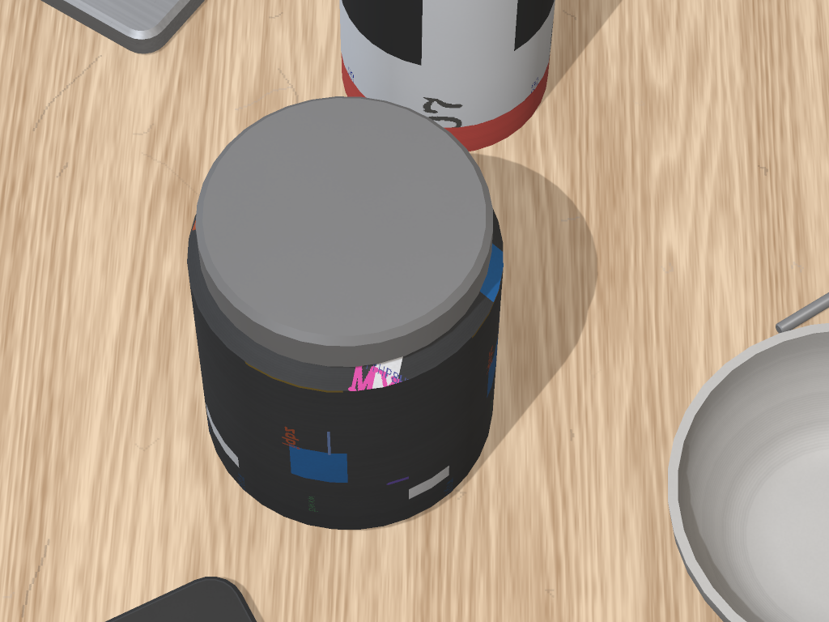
[request] Give me the range from the camera to the surface at (193, 252). A rough figure will do.
[reply] around 70 centimetres
[request] How far is the jar at (346, 310) from where the picture was taken? A rough figure will do.
[reply] around 67 centimetres
[request] Give me the depth of the surface at (461, 70). A rough figure will do.
[reply] around 80 centimetres
[request] distance the surface at (730, 59) and the jar at (346, 310)
A rough figure will do.
[reply] around 24 centimetres
